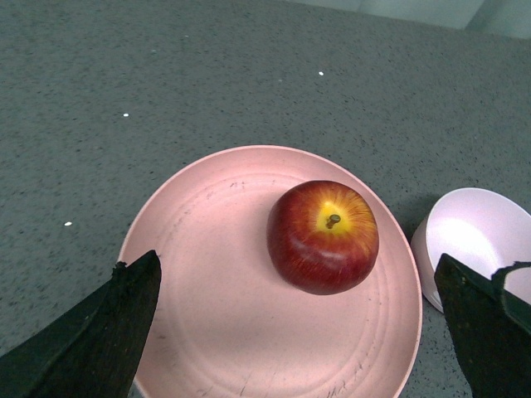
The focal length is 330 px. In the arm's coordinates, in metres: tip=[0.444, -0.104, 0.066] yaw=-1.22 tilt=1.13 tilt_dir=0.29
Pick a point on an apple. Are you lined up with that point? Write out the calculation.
Apple: pixel (323, 240)
Going straight down, the gripper lands at: (245, 356)
Error right in the image ≈ 0.038 m
Error up in the image ≈ 0.055 m
Image right, in the arm's axes = (cos(yaw), sin(yaw)) = (cos(-1.22), sin(-1.22)) = (0.344, -0.939)
Image up, in the arm's axes = (-sin(yaw), cos(yaw)) = (0.939, 0.344)
Move = error right * image right + error up * image up = 0.038 * (0.344, -0.939) + 0.055 * (0.939, 0.344) = (0.065, -0.017) m
Goal = tip + move = (0.444, -0.104) + (0.065, -0.017) = (0.509, -0.121) m
Length of the move = sqrt(0.065^2 + (-0.017)^2) = 0.067 m
Lined up (within 0.02 m)? 0.067 >= 0.02, so no
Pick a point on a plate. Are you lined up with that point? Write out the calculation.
Plate: pixel (235, 332)
Going straight down, the gripper lands at: (245, 356)
Error right in the image ≈ -0.008 m
Error up in the image ≈ 0.016 m
Image right, in the arm's axes = (cos(yaw), sin(yaw)) = (cos(-1.22), sin(-1.22)) = (0.344, -0.939)
Image up, in the arm's axes = (-sin(yaw), cos(yaw)) = (0.939, 0.344)
Move = error right * image right + error up * image up = -0.008 * (0.344, -0.939) + 0.016 * (0.939, 0.344) = (0.012, 0.013) m
Goal = tip + move = (0.444, -0.104) + (0.012, 0.013) = (0.456, -0.091) m
Length of the move = sqrt(0.012^2 + 0.013^2) = 0.018 m
Lined up (within 0.02 m)? 0.018 < 0.02, so yes
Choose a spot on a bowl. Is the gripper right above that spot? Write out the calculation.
Bowl: pixel (476, 225)
Going straight down, the gripper lands at: (245, 356)
Error right in the image ≈ 0.211 m
Error up in the image ≈ 0.116 m
Image right, in the arm's axes = (cos(yaw), sin(yaw)) = (cos(-1.22), sin(-1.22)) = (0.344, -0.939)
Image up, in the arm's axes = (-sin(yaw), cos(yaw)) = (0.939, 0.344)
Move = error right * image right + error up * image up = 0.211 * (0.344, -0.939) + 0.116 * (0.939, 0.344) = (0.182, -0.158) m
Goal = tip + move = (0.444, -0.104) + (0.182, -0.158) = (0.626, -0.262) m
Length of the move = sqrt(0.182^2 + (-0.158)^2) = 0.241 m
Lined up (within 0.02 m)? 0.241 >= 0.02, so no
